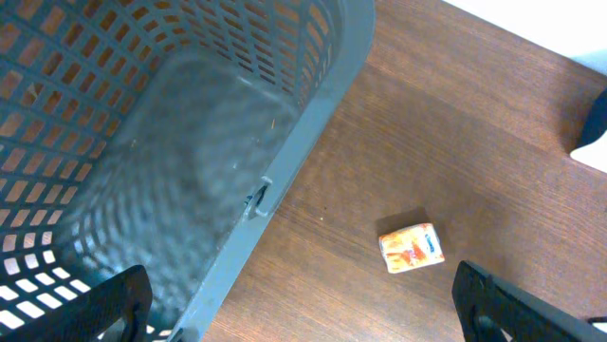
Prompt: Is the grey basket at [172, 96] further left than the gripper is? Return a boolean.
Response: true

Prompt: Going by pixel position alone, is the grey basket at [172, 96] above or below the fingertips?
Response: above

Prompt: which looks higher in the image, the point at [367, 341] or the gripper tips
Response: the gripper tips

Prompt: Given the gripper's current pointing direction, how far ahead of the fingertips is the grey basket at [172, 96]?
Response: 383 millimeters

